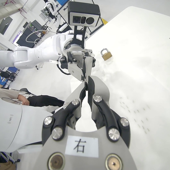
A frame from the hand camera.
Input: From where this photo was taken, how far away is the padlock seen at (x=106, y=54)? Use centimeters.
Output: Roughly 37.3 centimeters.
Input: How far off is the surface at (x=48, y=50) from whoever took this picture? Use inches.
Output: 12.9 inches from the camera.
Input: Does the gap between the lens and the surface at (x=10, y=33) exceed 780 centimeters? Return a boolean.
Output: False
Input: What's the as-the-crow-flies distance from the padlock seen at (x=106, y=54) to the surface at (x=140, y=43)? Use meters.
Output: That's roughly 0.147 meters.
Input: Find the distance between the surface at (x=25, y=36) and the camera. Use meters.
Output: About 3.518 meters from the camera.
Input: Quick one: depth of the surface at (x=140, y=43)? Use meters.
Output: About 0.319 meters from the camera.
